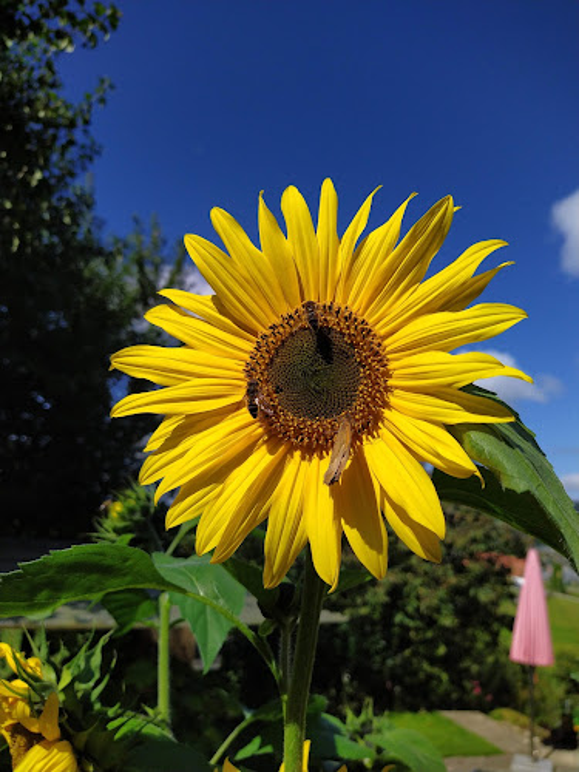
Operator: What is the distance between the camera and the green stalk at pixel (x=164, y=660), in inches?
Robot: 39.4 in
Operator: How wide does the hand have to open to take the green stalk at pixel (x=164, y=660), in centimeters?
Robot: 1.0 cm
